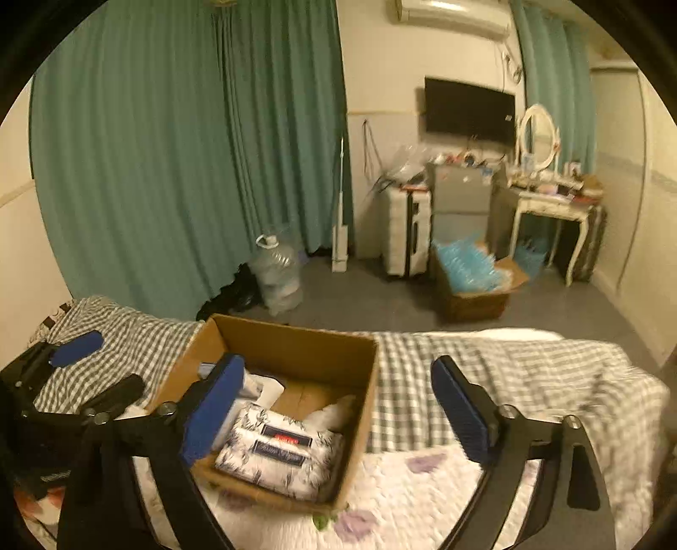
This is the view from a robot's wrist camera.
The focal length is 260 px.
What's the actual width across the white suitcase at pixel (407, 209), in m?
0.285 meters
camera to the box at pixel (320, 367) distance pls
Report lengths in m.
0.316 meters
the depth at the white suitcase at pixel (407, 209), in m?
1.455 meters
